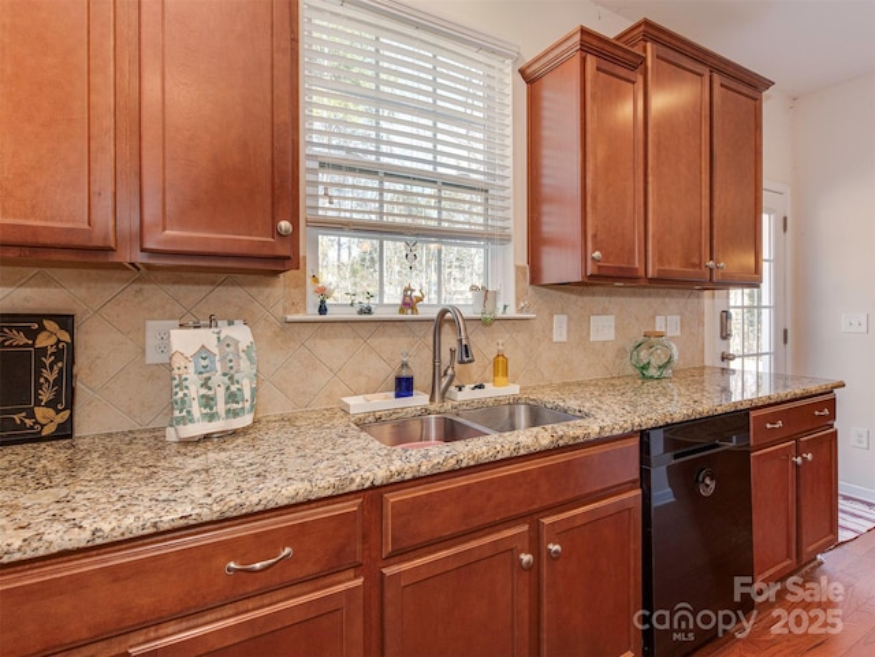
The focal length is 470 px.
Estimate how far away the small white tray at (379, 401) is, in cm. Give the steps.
Edge pixels: (341, 407), (428, 395)
Real span ≈ 30.7 cm
Apparent span = √((428 − 341)² + (407 − 395)²) = 88 px
Depth = focal length × real span / apparent span = 470 × 30.7 / 88 = 164.0 cm
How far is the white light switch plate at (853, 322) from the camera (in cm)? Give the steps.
Edge pixels: (842, 322), (868, 322)
Real span ≈ 17.4 cm
Apparent span = 868 − 842 = 26 px
Depth = focal length × real span / apparent span = 470 × 17.4 / 26 = 314.5 cm
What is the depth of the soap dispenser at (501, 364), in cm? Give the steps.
Edge pixels: (499, 341), (500, 386)
Real span ≈ 18.5 cm
Apparent span = √((500 − 499)² + (386 − 341)²) = 45 px
Depth = focal length × real span / apparent span = 470 × 18.5 / 45 = 193.2 cm
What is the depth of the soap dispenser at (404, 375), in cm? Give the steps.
Edge pixels: (404, 352), (404, 398)
Real span ≈ 16.6 cm
Apparent span = 398 − 352 = 46 px
Depth = focal length × real span / apparent span = 470 × 16.6 / 46 = 169.6 cm
